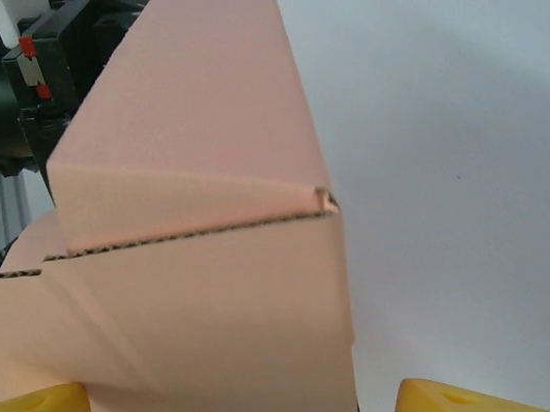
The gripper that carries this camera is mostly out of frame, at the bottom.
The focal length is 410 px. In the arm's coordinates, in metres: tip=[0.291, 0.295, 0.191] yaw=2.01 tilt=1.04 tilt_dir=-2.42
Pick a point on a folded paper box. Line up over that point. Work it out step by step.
Folded paper box: at (215, 312)
Where the gripper would land: (241, 400)
Gap right in the image ≈ 0.010 m (measured parallel to the ground, though from here the point appears left of the landing spot)
Gap up in the image ≈ 0.010 m
Image right, in the arm's axes = (cos(yaw), sin(yaw)) = (cos(2.01), sin(2.01)) = (-0.425, 0.905)
Image up, in the arm's axes = (-sin(yaw), cos(yaw)) = (-0.905, -0.425)
Move = gap right * image right + gap up * image up = 0.010 * (-0.425, 0.905) + 0.010 * (-0.905, -0.425) = (-0.013, 0.005) m
Goal = tip + move = (0.291, 0.295) + (-0.013, 0.005) = (0.278, 0.300) m
Length of the move = sqrt((-0.013)^2 + 0.005^2) = 0.014 m
Already lined up (within 0.02 m)? 0.014 < 0.02, so yes
